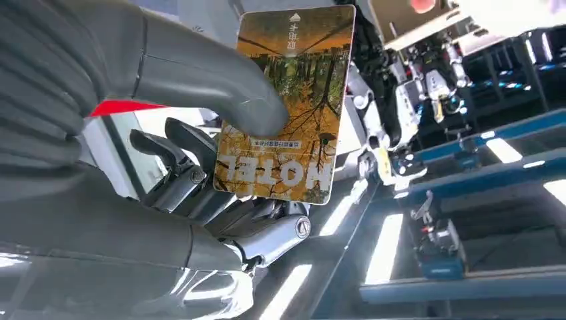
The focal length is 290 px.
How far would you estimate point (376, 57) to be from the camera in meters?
1.822

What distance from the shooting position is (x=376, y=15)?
218.6cm

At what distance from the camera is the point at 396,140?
5.857ft

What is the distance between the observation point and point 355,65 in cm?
175.6

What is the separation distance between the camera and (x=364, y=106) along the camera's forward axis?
5.529 feet

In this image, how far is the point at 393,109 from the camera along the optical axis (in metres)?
1.771

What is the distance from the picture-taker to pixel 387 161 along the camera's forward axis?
1.933 meters

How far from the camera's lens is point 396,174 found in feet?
6.488
